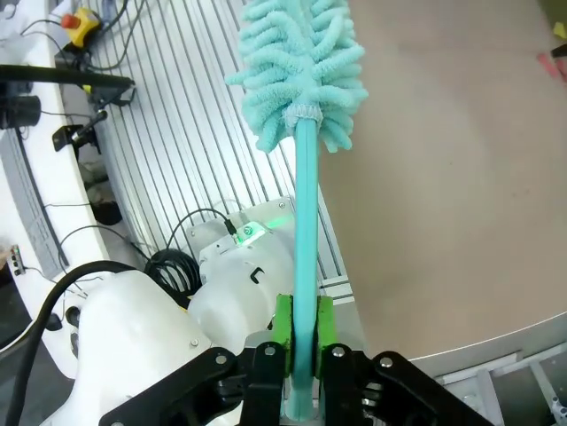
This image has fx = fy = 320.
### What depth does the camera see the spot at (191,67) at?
57.7 cm

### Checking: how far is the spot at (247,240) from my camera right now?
54.7 cm

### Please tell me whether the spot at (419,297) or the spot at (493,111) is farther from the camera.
the spot at (419,297)

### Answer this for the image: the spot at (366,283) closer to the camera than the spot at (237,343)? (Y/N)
N

